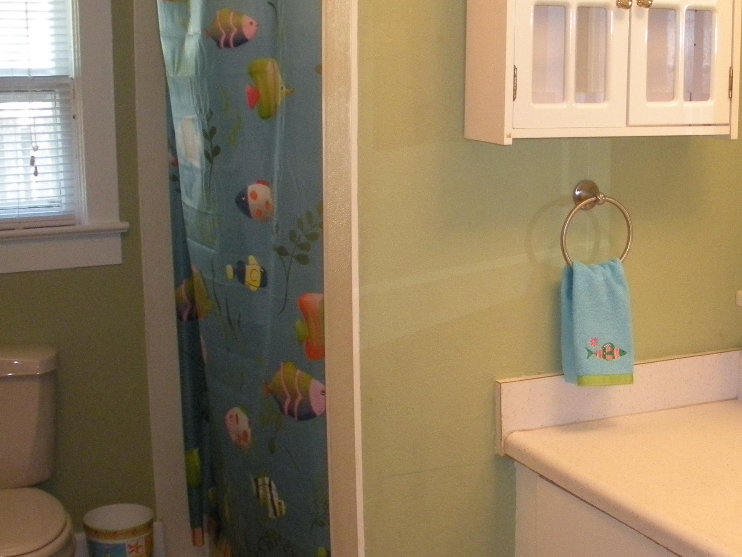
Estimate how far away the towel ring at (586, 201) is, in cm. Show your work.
Opposite edges: (577, 183), (622, 262)
True size ≈ 16.7 cm
Size in the image = √((622 - 577)² + (262 - 183)²) = 91 px
Focal length ≈ 1270 px
Depth = focal length × true size / size in the image = 1270 × 16.7 / 91 = 233.1 cm
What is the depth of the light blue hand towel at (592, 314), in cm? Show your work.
Opposite edges: (592, 263), (599, 385)
True size ≈ 22.7 cm
Size in the image = √((599 - 592)² + (385 - 263)²) = 122 px
Depth = focal length × true size / size in the image = 1270 × 22.7 / 122 = 236.3 cm
